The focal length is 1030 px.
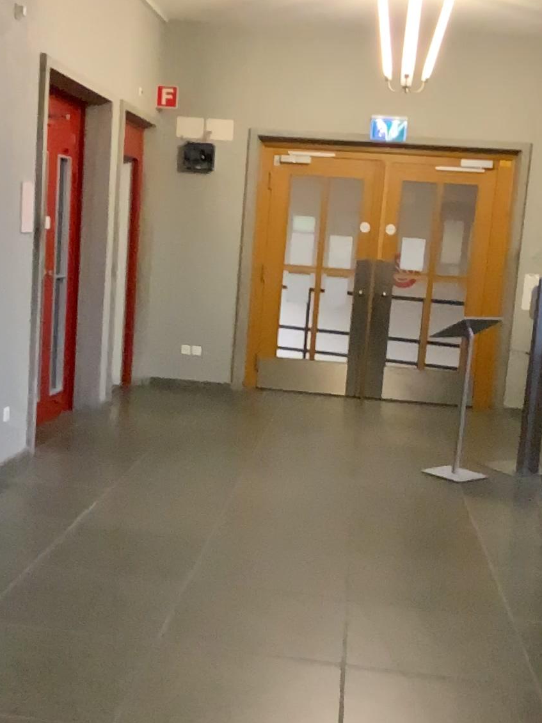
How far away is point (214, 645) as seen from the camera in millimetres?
3707

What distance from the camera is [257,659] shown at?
3.62 m

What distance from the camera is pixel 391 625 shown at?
403cm

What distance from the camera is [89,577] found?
14.0 ft

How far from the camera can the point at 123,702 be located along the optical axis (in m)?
3.21

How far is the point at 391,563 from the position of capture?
479cm
